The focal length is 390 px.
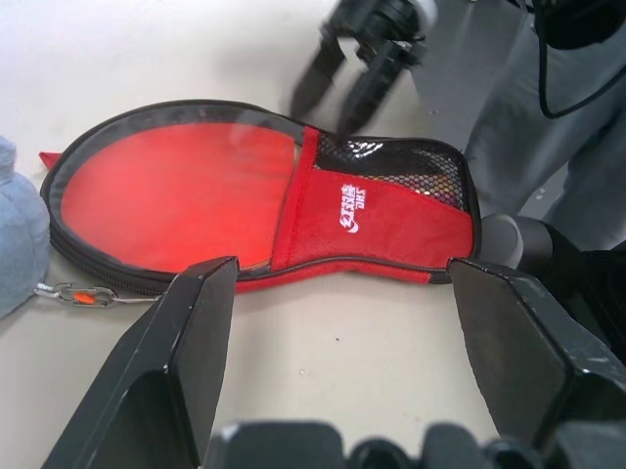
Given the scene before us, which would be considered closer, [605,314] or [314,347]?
[314,347]

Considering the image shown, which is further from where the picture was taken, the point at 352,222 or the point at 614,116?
the point at 614,116

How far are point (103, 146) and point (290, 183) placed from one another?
130 millimetres

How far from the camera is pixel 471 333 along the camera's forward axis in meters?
0.09

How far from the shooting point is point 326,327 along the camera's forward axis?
220 millimetres

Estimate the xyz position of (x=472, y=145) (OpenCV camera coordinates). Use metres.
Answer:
(0.297, -0.170, 0.713)

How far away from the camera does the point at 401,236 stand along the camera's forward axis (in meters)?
0.23

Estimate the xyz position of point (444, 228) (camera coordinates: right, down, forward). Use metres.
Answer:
(0.083, -0.005, 0.242)

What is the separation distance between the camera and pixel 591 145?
0.61m

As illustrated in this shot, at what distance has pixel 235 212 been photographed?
242mm

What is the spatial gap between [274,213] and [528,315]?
19.0 centimetres

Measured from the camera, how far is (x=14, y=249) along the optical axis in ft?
0.55

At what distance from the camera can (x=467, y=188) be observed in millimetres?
265

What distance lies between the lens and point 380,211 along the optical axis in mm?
243

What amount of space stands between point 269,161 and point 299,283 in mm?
93

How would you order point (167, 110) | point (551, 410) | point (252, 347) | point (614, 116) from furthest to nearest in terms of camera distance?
point (614, 116), point (167, 110), point (252, 347), point (551, 410)

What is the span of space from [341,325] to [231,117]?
181 mm
